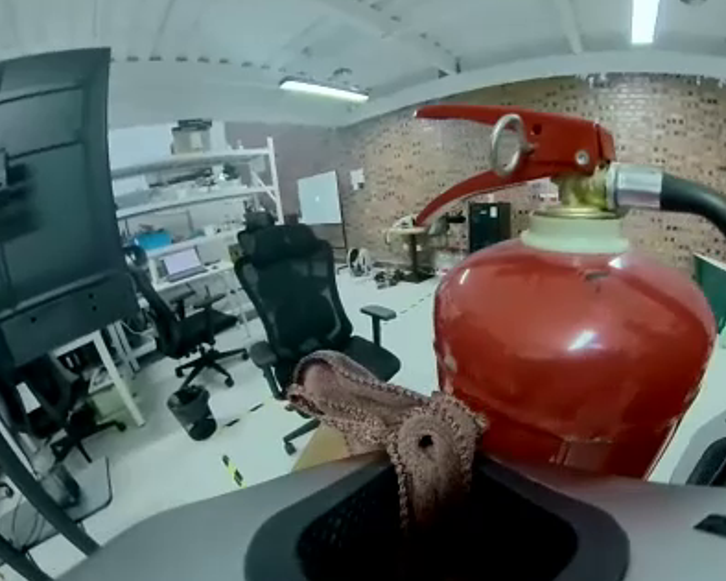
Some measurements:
Depth reading at the spot at (x=494, y=414)?
A) 0.04m
B) 0.02m
C) 0.09m
C
Depth reading at the spot at (x=378, y=168)?
A) 8.53m
B) 1.89m
C) 4.02m
D) 0.89m
C
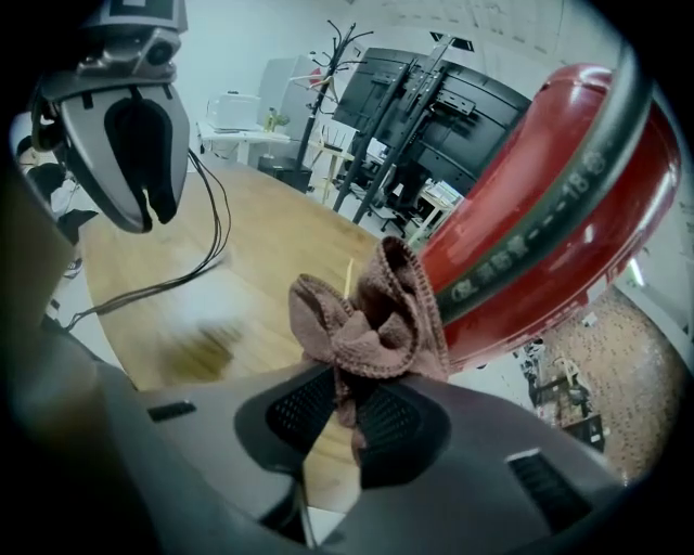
Depth reading at the spot at (x=296, y=230)?
A) 0.27m
B) 0.19m
C) 0.14m
D) 0.38m
D
Depth reading at the spot at (x=394, y=169)?
A) 1.94m
B) 3.18m
C) 1.19m
D) 5.20m
A
